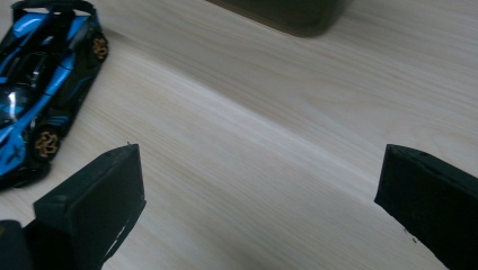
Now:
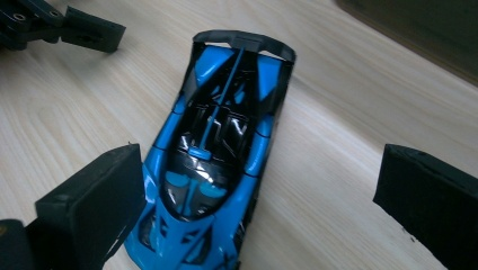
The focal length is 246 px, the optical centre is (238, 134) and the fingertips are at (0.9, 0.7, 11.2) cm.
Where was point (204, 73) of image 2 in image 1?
[19, 29]
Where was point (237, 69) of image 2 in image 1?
[46, 23]
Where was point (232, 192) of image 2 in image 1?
[30, 107]
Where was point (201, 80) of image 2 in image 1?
[17, 35]
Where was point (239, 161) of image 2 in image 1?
[42, 86]
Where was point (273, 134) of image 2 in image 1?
[87, 72]
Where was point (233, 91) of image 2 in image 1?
[42, 39]
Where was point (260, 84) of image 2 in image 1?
[69, 33]
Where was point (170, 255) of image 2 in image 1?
out of view
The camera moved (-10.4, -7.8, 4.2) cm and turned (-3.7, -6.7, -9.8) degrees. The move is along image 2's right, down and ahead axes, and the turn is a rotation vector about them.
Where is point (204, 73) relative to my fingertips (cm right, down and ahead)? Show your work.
In image 1: (19, 29)
Lens distortion: small
Corrected for the turn = (19, 29) rotated by (3.7, 6.7, 9.8) degrees = (80, -12)
Parallax in x = 80 − 204 = -124 px
Pixels from centre = 80 − 238 = -158 px
Depth = (focal length × move right − pixels from centre × move ahead) ÷ parallax = (246 × (-10.4) − (-158) × 4.2) ÷ (-124) = (-2558.4 − (-663.6)) ÷ (-124) = -1894.8 ÷ (-124) = 15.3 cm
Right of the camera = (x − centre x) × depth ÷ focal length = (204 − 238) × 15.3 ÷ 246 = -2.1 cm
Down from the camera = (y − centre y) × depth ÷ focal length = (73 − 134) × 15.3 ÷ 246 = -3.8 cm
From the fingertips = (right, down, depth) − fingertips = (-2.1, -3.8, 15.3) − (0.9, 0.7, 11.2) = (-3.0, -4.5, 4.1) cm
If I closed now, would that point be between the fingertips? no
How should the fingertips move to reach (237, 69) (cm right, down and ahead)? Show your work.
In image 1: (46, 23)
Lens distortion: small
Corrected for the turn = (46, 23) rotated by (3.7, 6.7, 9.8) degrees = (104, -15)
Parallax in x = 104 − 237 = -133 px
Pixels from centre = 104 − 238 = -134 px
Depth = (focal length × move right − pixels from centre × move ahead) ÷ parallax = (246 × (-10.4) − (-134) × 4.2) ÷ (-133) = (-2558.4 − (-562.8)) ÷ (-133) = -1995.6 ÷ (-133) = 15.0 cm
Right of the camera = (x − centre x) × depth ÷ focal length = (237 − 238) × 15.0 ÷ 246 = -0.1 cm
Down from the camera = (y − centre y) × depth ÷ focal length = (69 − 134) × 15.0 ÷ 246 = -4.0 cm
From the fingertips = (right, down, depth) − fingertips = (-0.1, -4.0, 15.0) − (0.9, 0.7, 11.2) = (-1.0, -4.7, 3.8) cm
If I closed now, would that point be between the fingertips? no
